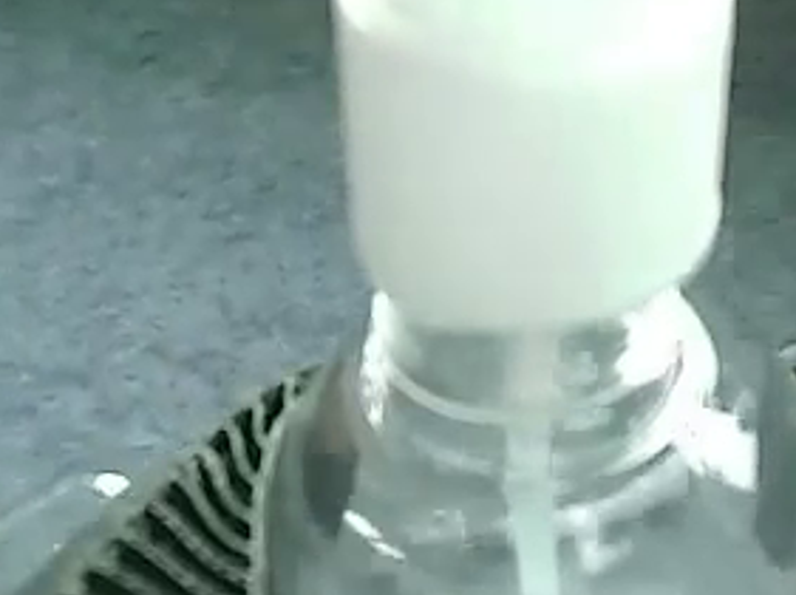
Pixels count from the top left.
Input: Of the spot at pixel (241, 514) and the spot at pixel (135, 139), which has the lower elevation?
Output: The spot at pixel (135, 139).
